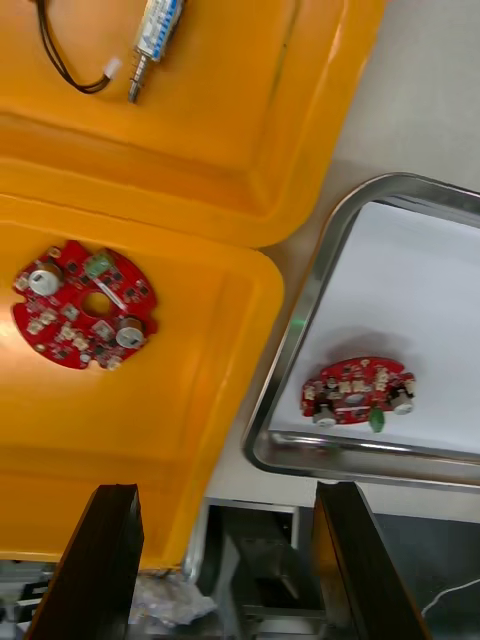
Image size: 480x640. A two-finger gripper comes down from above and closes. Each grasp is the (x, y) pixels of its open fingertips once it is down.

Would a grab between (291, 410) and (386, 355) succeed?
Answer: No

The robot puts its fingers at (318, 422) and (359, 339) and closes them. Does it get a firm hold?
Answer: Yes

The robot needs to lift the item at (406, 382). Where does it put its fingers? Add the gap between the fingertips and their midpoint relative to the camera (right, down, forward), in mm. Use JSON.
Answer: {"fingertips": [[339, 420], [432, 389]], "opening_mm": 81, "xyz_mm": [132, 81, 334]}

